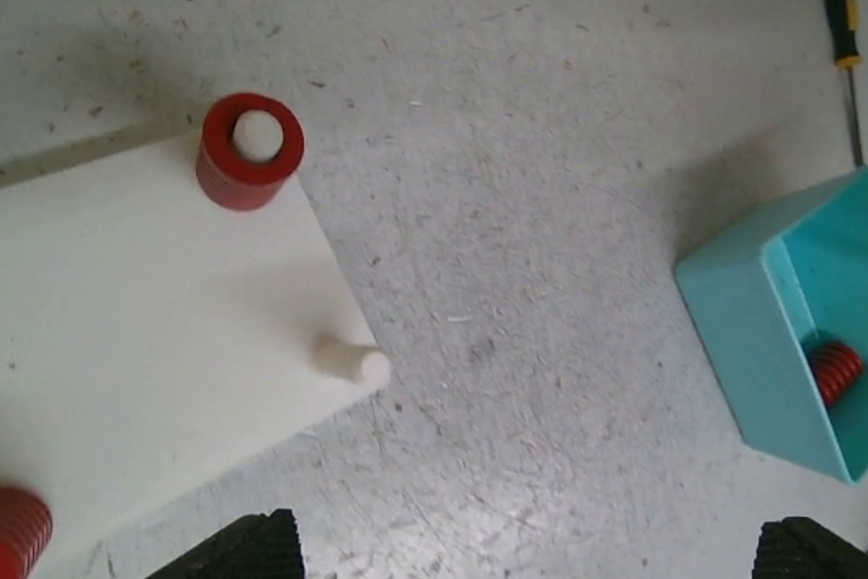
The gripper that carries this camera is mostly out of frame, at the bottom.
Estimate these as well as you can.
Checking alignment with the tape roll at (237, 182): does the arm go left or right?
left
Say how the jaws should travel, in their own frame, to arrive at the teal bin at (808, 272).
6.8 in right / 2.7 in down / 12.1 in forward
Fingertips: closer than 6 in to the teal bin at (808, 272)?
no
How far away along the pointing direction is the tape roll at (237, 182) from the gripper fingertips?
4.9 in
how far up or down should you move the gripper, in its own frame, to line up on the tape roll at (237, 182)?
1.1 in up
